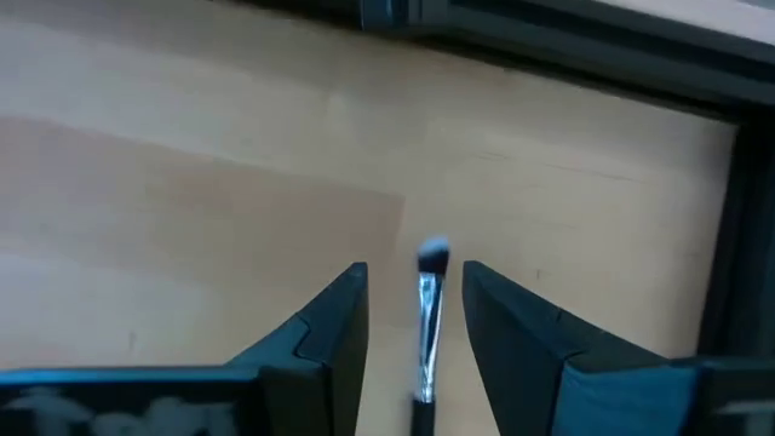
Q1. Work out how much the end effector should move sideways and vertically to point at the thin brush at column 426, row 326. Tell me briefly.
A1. About 5 millimeters right and 32 millimeters down.

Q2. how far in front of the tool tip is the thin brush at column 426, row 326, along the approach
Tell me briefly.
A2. 24 millimeters or so.

